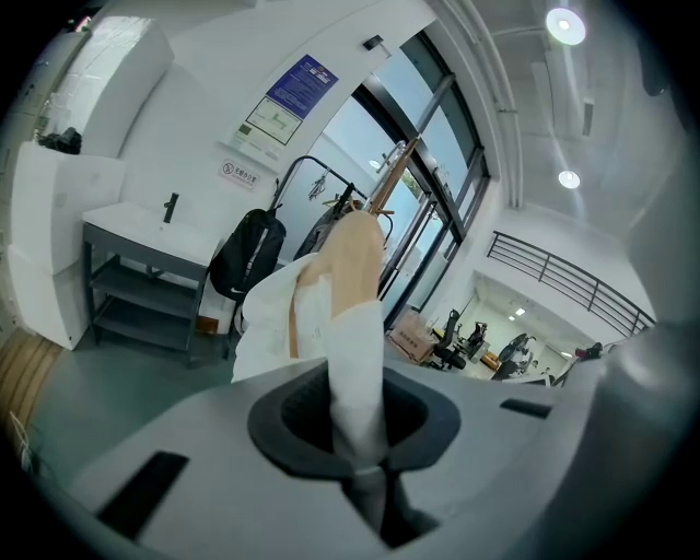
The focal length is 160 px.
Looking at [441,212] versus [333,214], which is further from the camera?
[441,212]

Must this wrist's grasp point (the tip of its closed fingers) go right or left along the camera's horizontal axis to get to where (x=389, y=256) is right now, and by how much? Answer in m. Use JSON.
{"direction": "right", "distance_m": 0.580}

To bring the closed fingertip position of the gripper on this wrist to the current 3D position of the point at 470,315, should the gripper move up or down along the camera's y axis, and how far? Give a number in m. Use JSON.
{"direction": "down", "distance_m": 1.317}

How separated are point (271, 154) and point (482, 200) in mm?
4387

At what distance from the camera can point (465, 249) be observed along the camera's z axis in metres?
3.153

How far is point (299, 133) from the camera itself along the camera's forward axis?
0.830 meters

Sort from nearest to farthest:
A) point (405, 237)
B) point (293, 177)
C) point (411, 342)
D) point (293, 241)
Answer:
point (293, 177)
point (293, 241)
point (405, 237)
point (411, 342)

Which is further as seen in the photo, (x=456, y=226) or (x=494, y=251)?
(x=494, y=251)

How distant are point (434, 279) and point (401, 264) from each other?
147.1cm

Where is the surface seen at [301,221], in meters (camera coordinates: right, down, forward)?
(-0.414, -0.497, 1.403)

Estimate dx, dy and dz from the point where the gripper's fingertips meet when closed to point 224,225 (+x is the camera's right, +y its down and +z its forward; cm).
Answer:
(-78.3, -37.7, 76.5)

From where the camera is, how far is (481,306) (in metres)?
4.811

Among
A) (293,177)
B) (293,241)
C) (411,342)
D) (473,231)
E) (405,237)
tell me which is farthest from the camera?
(473,231)

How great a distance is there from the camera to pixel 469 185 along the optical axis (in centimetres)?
256.1

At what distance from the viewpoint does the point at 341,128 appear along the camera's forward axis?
1.231 meters

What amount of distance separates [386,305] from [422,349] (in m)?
0.958

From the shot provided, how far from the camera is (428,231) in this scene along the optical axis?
8.129 feet

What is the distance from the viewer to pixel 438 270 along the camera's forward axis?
3.263 meters

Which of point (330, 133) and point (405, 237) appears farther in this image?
point (405, 237)

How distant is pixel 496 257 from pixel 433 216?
2.886m

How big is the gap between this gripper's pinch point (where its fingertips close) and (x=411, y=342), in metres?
2.937

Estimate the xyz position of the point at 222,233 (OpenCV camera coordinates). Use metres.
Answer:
(-0.794, -0.277, 0.883)

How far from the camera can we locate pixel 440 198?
87.63 inches

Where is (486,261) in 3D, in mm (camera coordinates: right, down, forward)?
(3753, -409, 3691)

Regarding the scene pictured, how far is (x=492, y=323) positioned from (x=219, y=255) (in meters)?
6.906

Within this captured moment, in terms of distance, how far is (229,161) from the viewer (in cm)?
73.0

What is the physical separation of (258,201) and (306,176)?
0.532 metres
